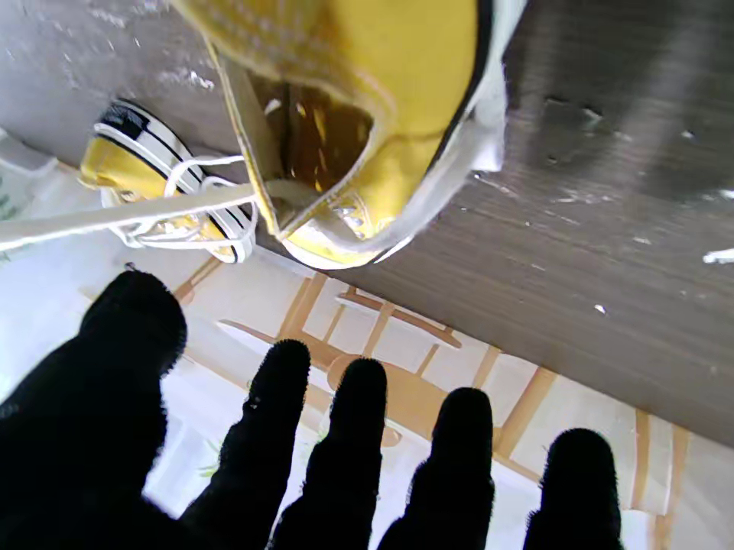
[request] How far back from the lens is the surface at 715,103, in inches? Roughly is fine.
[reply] 4
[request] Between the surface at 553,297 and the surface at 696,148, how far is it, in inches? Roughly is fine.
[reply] 6
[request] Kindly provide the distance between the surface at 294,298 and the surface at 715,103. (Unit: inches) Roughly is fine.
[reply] 16
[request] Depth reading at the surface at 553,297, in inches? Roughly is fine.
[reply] 10
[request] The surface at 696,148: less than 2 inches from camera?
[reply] no
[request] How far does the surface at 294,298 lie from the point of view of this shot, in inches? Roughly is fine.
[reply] 19
